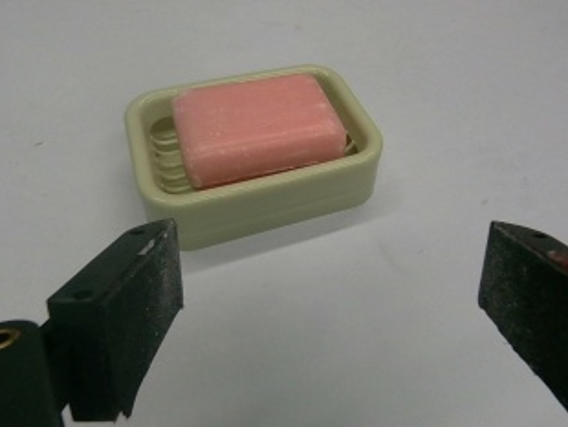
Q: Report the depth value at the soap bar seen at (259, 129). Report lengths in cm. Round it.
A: 18
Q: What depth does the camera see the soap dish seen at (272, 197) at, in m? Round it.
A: 0.19
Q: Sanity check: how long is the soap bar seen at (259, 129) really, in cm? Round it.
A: 7
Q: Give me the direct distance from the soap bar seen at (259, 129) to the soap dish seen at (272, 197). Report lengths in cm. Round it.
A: 3
